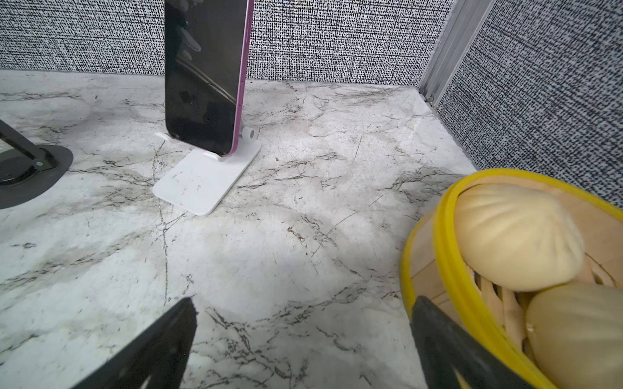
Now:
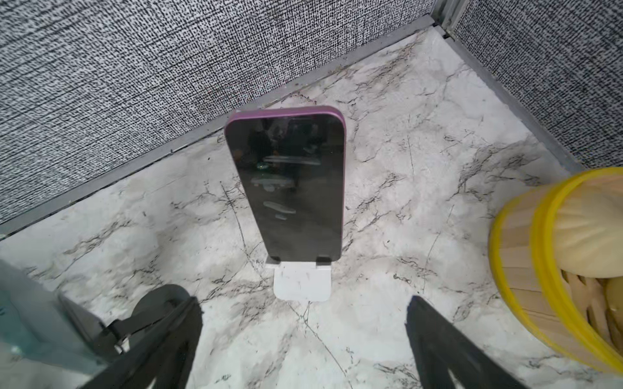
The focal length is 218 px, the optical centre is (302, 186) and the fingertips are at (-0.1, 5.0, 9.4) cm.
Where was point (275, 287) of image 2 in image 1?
[158, 183]
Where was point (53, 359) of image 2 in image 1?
out of view
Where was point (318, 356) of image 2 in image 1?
[150, 269]
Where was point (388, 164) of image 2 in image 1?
[334, 145]
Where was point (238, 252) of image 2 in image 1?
[149, 150]
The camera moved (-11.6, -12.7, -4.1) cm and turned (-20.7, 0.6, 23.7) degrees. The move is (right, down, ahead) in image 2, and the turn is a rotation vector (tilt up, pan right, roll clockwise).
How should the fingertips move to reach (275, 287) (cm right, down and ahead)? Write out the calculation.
Same point in image 1: (158, 183)
Lens distortion: small
Corrected for the turn = (158, 183) rotated by (20.7, -0.6, -23.7) degrees = (147, 165)
Shift in x = 147 - 275 = -128 px
Pixels from centre = 147 - 302 = -155 px
Depth = (focal length * move right - pixels from centre * move ahead) / shift = (218 * (-11.6) - (-155) * (-4.1)) / (-128) = (-2528.8 - 635.5) / (-128) = -3164.3 / (-128) = 24.7 cm
Right of the camera ~ -3.1 cm
Down from the camera ~ 10.7 cm
Offset = (right, down, depth) - fingertips = (-3.1, 10.7, 24.7) - (-0.1, 5.0, 9.4) = (-3.0, 5.7, 15.3) cm
Would closing now pinch that exact spot? no
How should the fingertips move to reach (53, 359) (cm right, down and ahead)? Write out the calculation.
Same point in image 1: out of view, so can't triangulate
Depth ~ 10.8 cm
Right of the camera ~ -12.3 cm
Down from the camera ~ 8.1 cm
Offset = (right, down, depth) - fingertips = (-12.3, 8.1, 10.8) - (-0.1, 5.0, 9.4) = (-12.2, 3.1, 1.4) cm
Would closing now pinch that exact spot? no
